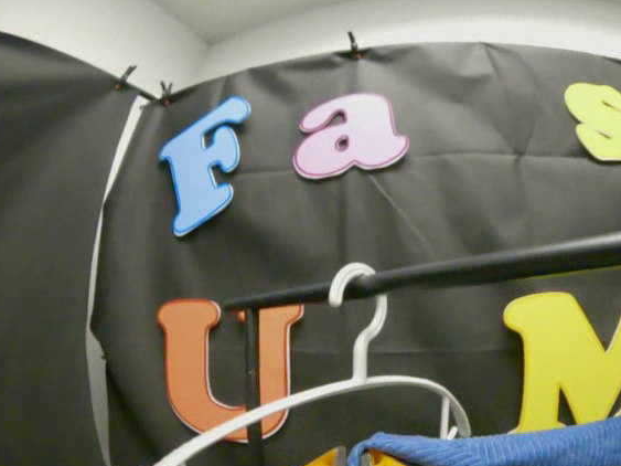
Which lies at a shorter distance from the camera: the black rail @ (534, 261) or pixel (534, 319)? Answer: the black rail @ (534, 261)
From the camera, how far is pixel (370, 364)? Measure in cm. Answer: 47.5 centimetres
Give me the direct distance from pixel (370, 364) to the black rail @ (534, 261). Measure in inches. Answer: 15.4 inches
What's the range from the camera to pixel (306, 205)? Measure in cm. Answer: 62.8 centimetres
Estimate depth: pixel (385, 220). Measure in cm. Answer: 57.2 centimetres
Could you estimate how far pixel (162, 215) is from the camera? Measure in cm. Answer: 72.8 centimetres
